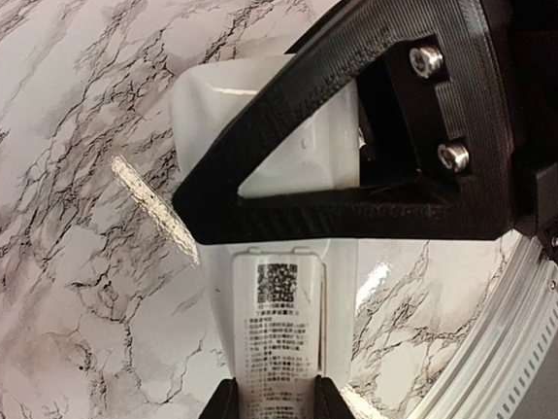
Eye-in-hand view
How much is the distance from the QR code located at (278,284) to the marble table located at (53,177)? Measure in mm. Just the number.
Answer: 198
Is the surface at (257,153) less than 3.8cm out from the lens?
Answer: nope
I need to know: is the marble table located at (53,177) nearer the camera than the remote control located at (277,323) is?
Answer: nope
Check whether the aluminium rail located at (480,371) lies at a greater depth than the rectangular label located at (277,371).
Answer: yep
